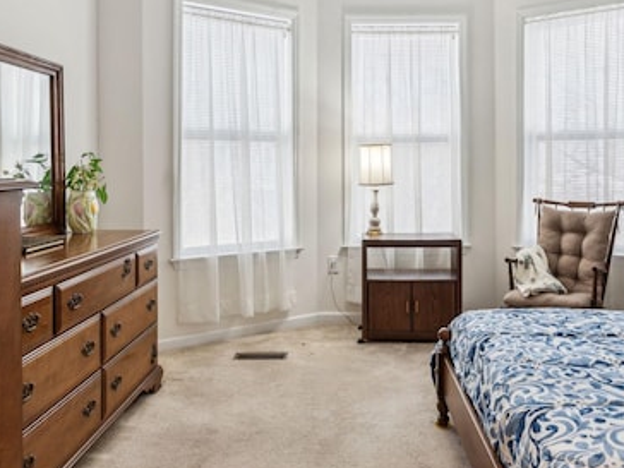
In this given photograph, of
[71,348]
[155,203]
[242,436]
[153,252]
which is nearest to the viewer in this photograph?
[71,348]

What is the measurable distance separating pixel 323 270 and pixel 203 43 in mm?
1975

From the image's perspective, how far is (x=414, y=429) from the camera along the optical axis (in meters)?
2.82

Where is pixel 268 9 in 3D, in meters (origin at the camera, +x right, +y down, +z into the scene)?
(-0.33, -1.71, 4.40)

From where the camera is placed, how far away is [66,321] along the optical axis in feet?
7.58

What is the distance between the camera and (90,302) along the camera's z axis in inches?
99.3

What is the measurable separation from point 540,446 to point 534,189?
3333mm

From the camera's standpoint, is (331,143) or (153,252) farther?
(331,143)

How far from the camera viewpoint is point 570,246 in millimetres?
4014

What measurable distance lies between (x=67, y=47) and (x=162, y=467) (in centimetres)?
253

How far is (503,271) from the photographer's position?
4.65m

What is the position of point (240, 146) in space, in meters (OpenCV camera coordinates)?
(-0.52, -0.65, 4.34)

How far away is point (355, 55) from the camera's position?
15.1 feet

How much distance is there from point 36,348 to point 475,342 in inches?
64.4

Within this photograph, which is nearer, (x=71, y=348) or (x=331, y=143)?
(x=71, y=348)

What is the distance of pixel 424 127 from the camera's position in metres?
4.62

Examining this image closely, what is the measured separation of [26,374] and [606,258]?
3.44 metres

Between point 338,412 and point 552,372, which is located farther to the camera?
point 338,412

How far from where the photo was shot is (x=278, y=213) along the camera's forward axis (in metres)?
4.58

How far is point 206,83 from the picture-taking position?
13.8ft

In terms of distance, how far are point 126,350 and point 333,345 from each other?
67.8 inches

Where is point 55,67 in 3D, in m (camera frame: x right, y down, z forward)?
(-1.37, -0.90, 3.19)

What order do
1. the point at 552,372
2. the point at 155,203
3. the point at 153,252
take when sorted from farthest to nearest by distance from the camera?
the point at 155,203 → the point at 153,252 → the point at 552,372
